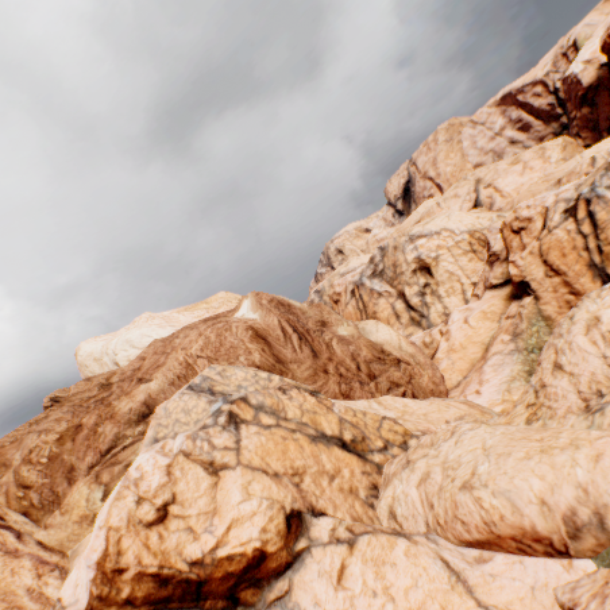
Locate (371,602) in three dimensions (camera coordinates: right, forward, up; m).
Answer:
(1.39, 8.29, -6.18)

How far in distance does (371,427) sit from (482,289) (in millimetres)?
24350

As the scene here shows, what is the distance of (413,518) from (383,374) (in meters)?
12.2

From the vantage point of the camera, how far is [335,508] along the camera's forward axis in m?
10.7

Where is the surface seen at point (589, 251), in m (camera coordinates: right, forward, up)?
(15.66, 23.95, 2.79)

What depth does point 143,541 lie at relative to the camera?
29.3 ft

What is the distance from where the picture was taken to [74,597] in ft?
33.6

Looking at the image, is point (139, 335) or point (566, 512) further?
point (139, 335)

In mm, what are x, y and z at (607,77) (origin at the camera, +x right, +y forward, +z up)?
(41200, 61628, 30351)

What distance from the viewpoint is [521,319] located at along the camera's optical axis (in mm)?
26763

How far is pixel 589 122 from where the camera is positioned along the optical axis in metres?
65.0

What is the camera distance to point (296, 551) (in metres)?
9.57

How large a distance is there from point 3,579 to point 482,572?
37.8ft

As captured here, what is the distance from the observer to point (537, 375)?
37.4ft

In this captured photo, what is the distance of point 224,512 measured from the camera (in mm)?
9764

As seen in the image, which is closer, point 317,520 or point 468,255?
point 317,520

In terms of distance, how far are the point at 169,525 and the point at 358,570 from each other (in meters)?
4.38

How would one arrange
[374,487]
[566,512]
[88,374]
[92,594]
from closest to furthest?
[566,512] < [92,594] < [374,487] < [88,374]

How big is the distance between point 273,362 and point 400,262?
3101cm

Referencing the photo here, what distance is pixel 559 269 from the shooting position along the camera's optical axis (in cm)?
2570

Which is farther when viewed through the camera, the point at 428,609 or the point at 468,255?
the point at 468,255

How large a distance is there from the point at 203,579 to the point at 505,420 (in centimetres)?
860

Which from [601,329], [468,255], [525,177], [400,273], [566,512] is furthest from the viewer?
[525,177]
